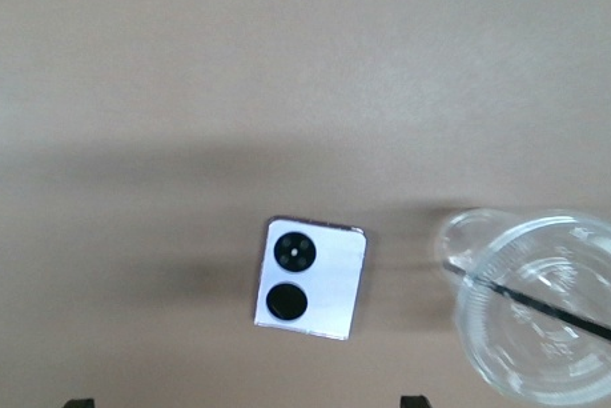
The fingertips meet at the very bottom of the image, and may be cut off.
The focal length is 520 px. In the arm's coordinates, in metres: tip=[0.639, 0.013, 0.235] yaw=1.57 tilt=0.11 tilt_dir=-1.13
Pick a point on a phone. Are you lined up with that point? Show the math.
Phone: pixel (325, 283)
Spot straight below the gripper: (294, 249)
Gap right in the picture: about 0.023 m
Gap up in the picture: about -0.026 m
Picture right, in the arm's axes = (cos(yaw), sin(yaw)) = (cos(1.57), sin(1.57)) = (0.001, 1.000)
Picture up, in the arm's axes = (-sin(yaw), cos(yaw)) = (-1.000, 0.001)
Move = gap right * picture right + gap up * picture up = 0.023 * (0.001, 1.000) + (-0.026) * (-1.000, 0.001) = (0.026, 0.023) m
Target = tip + move = (0.639, 0.013) + (0.026, 0.023) = (0.665, 0.036) m
Length of the move = sqrt(0.026^2 + 0.023^2) = 0.035 m
Lined up (within 0.02 m)? 0.035 >= 0.02, so no
